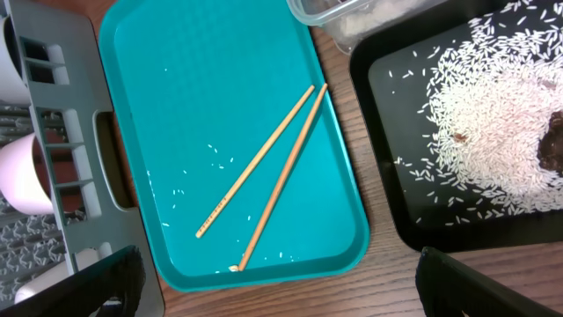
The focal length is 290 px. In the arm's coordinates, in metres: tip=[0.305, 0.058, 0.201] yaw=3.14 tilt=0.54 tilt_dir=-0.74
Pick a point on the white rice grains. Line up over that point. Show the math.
White rice grains: at (484, 132)
Where the gripper would land: (365, 178)
Gap right in the image: about 0.096 m
Gap up in the image: about 0.045 m
Image right, in the arm's axes = (cos(yaw), sin(yaw)) = (cos(3.14), sin(3.14)) = (-1.000, 0.002)
Image up, in the arm's axes = (-sin(yaw), cos(yaw)) = (-0.002, -1.000)
Move = gap right * image right + gap up * image up = 0.096 * (-1.000, 0.002) + 0.045 * (-0.002, -1.000) = (-0.096, -0.045) m
Target = tip + move = (0.305, 0.058) + (-0.096, -0.045) = (0.209, 0.013) m
Distance to move = sqrt((-0.096)^2 + (-0.045)^2) = 0.106 m
Lined up before moving (within 0.02 m)? 0.106 >= 0.02, so no
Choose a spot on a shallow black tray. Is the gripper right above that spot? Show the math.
Shallow black tray: at (397, 202)
Where the gripper would land: (365, 178)
Gap right in the image: about 0.030 m
Gap up in the image: about -0.021 m
Image right, in the arm's axes = (cos(yaw), sin(yaw)) = (cos(3.14), sin(3.14)) = (-1.000, 0.002)
Image up, in the arm's axes = (-sin(yaw), cos(yaw)) = (-0.002, -1.000)
Move = gap right * image right + gap up * image up = 0.030 * (-1.000, 0.002) + (-0.021) * (-0.002, -1.000) = (-0.030, 0.021) m
Target = tip + move = (0.305, 0.058) + (-0.030, 0.021) = (0.275, 0.079) m
Distance to move = sqrt((-0.030)^2 + 0.021^2) = 0.037 m
Lined up (within 0.02 m)? 0.037 >= 0.02, so no
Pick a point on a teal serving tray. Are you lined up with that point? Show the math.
Teal serving tray: at (194, 105)
Where the gripper would land: (365, 178)
Gap right in the image: about -0.214 m
Gap up in the image: about 0.080 m
Image right, in the arm's axes = (cos(yaw), sin(yaw)) = (cos(3.14), sin(3.14)) = (-1.000, 0.002)
Image up, in the arm's axes = (-sin(yaw), cos(yaw)) = (-0.002, -1.000)
Move = gap right * image right + gap up * image up = -0.214 * (-1.000, 0.002) + 0.080 * (-0.002, -1.000) = (0.214, -0.080) m
Target = tip + move = (0.305, 0.058) + (0.214, -0.080) = (0.519, -0.022) m
Distance to move = sqrt(0.214^2 + (-0.080)^2) = 0.228 m
Lined up (within 0.02 m)? 0.228 >= 0.02, so no
